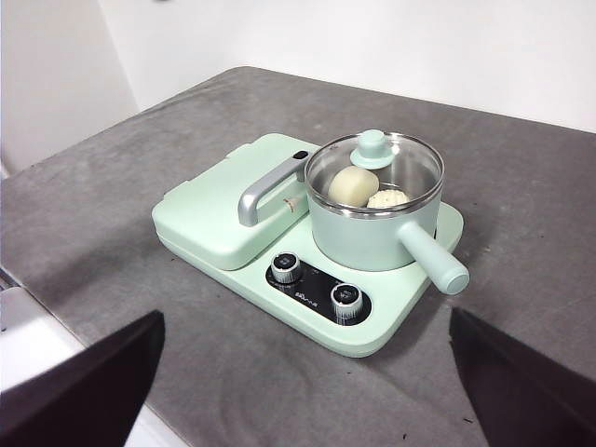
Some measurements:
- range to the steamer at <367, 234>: 44.0 centimeters
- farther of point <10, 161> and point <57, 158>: point <10, 161>
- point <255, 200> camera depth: 49.8 centimeters
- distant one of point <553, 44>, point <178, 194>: point <553, 44>
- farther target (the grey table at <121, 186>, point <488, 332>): the grey table at <121, 186>
